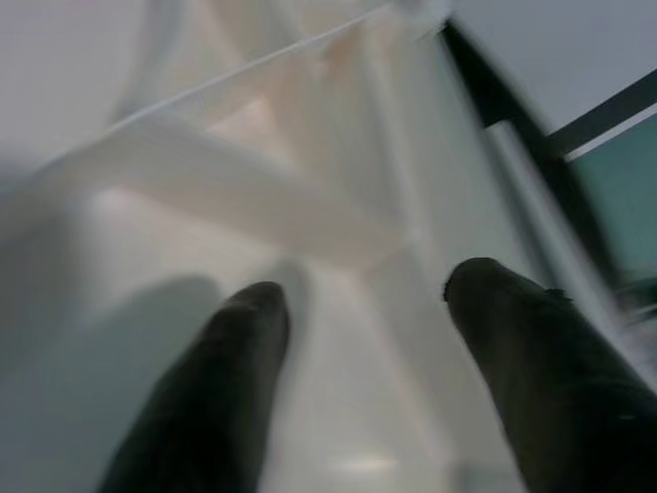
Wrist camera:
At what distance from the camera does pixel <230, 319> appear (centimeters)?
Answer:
About 7.5 centimeters from the camera.
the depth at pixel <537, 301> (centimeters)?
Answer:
Approximately 7.8 centimeters.
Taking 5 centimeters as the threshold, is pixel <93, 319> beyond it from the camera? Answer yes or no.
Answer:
yes
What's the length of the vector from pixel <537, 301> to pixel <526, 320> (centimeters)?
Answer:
I'd say 0.6 centimeters.
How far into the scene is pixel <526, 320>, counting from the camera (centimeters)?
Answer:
Depth: 7.5 centimeters.
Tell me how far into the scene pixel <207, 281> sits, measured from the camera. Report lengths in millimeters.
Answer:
120 millimeters.
